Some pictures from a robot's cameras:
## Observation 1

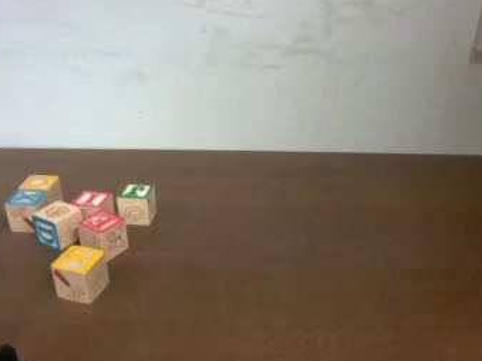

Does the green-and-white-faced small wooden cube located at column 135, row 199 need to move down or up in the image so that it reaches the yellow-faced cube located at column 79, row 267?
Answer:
down
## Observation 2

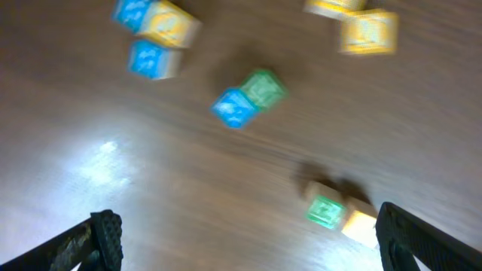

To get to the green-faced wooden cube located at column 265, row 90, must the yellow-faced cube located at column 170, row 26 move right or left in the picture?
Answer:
right
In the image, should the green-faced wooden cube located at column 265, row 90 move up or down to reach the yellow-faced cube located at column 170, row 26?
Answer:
up
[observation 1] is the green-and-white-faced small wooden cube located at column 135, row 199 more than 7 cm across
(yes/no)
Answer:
no
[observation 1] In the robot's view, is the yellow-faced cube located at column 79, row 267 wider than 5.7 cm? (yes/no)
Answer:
no
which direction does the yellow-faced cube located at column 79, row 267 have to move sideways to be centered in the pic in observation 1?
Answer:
right
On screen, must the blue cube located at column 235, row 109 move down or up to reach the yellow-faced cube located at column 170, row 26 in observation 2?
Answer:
up
